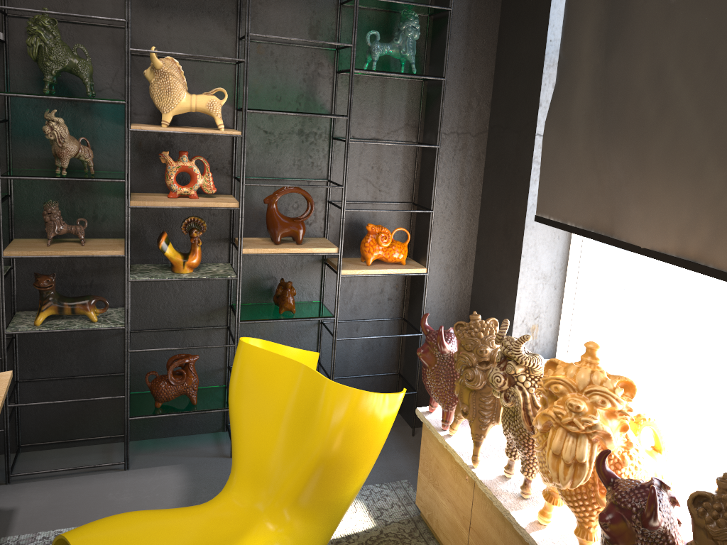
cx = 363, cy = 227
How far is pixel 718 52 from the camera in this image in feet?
6.67

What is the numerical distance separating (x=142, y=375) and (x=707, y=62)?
9.31 feet

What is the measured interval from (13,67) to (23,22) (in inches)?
7.9

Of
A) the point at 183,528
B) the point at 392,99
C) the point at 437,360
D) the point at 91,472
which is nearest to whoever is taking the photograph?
the point at 183,528

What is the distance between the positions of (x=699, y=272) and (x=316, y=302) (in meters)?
1.91

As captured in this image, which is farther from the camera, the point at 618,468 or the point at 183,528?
the point at 183,528

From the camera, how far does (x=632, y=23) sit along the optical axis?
2.36 metres

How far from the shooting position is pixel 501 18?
10.7 feet

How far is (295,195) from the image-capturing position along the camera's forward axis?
10.8 feet

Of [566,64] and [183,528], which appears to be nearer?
[183,528]

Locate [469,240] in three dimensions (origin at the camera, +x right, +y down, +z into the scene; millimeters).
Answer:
(587, 73, 3470)

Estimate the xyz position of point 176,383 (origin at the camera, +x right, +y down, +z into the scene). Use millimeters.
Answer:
(-905, 758, 3039)

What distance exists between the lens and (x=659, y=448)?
1.87m

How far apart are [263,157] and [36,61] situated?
1.08 m

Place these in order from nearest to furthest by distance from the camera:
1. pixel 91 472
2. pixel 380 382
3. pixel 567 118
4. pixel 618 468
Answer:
pixel 618 468 < pixel 567 118 < pixel 91 472 < pixel 380 382

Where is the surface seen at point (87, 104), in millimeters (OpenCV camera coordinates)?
(-1263, -560, 2874)

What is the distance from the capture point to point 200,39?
2982 mm

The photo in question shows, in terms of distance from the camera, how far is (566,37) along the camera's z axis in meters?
2.77

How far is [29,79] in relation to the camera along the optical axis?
2.78 meters

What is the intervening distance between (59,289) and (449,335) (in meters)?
1.86

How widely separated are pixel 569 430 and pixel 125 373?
2056 mm

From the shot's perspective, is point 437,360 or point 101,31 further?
point 101,31

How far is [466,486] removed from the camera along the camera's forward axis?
2.34 m
